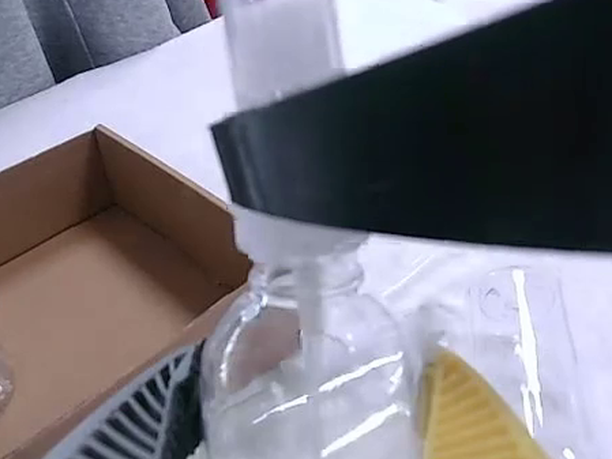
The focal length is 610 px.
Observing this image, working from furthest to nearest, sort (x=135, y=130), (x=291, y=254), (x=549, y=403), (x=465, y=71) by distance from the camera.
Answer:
(x=135, y=130) > (x=549, y=403) > (x=291, y=254) > (x=465, y=71)

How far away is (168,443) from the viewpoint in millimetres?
97

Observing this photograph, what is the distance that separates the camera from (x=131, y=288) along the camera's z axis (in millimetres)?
319

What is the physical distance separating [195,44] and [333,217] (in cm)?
51.2

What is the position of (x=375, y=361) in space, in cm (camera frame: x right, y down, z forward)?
(1.2, 2.3, 10.5)

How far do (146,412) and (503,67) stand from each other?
0.251 feet

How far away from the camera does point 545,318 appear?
0.917 feet

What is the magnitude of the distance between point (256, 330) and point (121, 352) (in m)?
0.205

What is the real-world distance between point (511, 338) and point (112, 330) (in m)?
0.187

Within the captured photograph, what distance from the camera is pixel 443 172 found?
0.237 feet

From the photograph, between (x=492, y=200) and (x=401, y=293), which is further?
(x=401, y=293)

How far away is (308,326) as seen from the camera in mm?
100

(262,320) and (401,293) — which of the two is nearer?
(262,320)

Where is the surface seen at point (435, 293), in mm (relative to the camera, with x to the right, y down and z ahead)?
(62, 31, 297)

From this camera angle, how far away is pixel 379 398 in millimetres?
104

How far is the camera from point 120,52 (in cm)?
55.1

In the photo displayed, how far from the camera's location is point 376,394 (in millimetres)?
104
